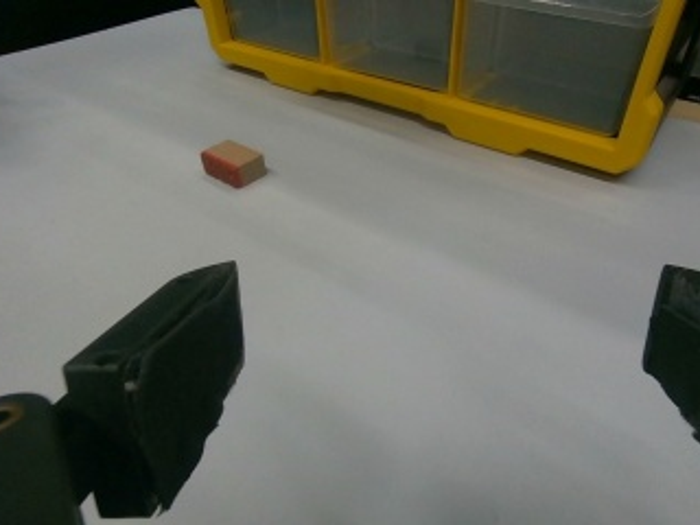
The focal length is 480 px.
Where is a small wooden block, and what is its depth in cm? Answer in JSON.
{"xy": [232, 162], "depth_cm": 29.7}
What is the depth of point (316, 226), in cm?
27.3
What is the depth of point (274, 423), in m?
0.18
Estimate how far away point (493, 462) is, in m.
0.17
